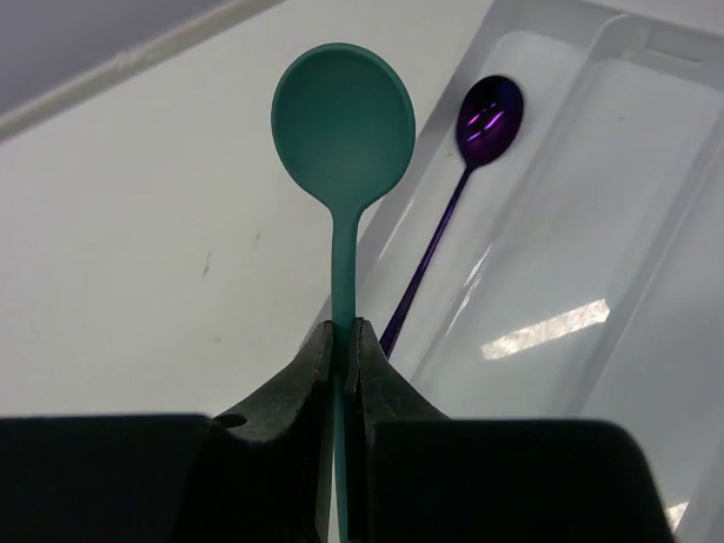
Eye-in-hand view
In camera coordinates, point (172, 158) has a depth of 363 millimeters.
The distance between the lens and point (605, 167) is 273 millimeters.
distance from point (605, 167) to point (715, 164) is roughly 56 millimeters
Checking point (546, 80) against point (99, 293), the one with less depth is point (546, 80).
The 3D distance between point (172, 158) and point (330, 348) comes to 301 millimeters.
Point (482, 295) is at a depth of 274 millimeters.
